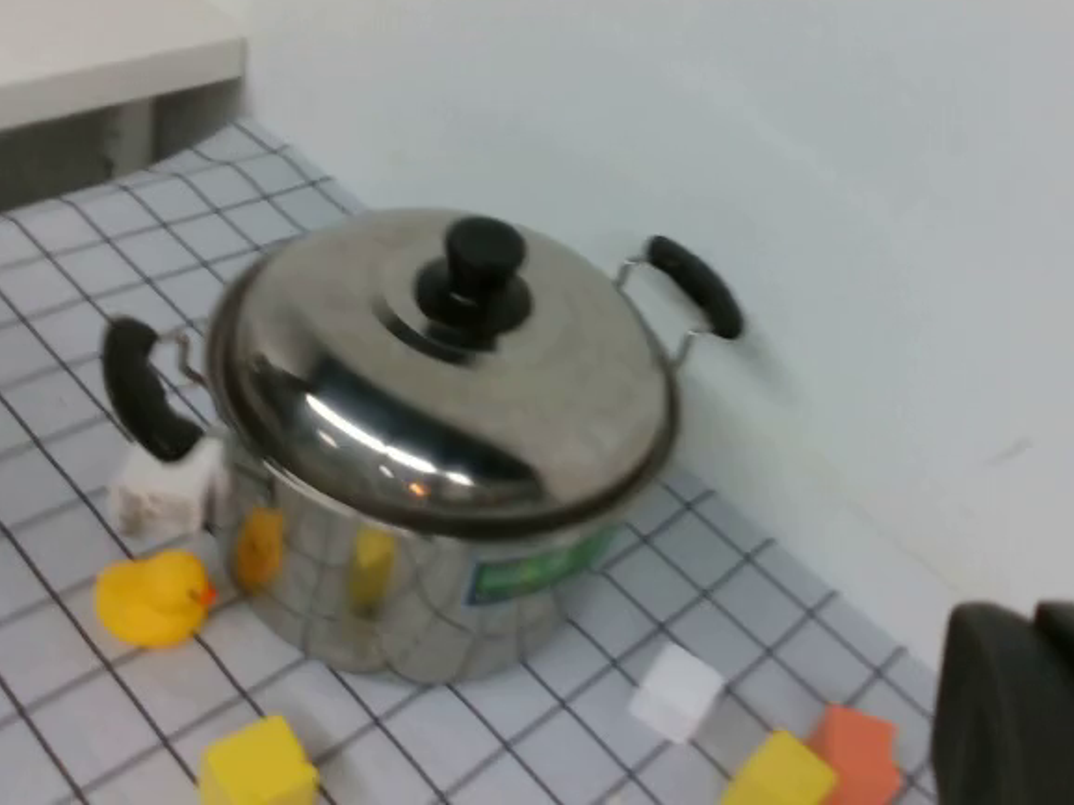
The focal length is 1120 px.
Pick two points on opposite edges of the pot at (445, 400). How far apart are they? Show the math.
Real span ≈ 29.5 cm
Opposite edges: (216, 534), (736, 304)
Apparent span = √((736 - 216)² + (534 - 304)²) = 569 px
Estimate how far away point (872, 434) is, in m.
0.629
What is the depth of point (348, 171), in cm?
85.3
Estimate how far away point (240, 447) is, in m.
0.485
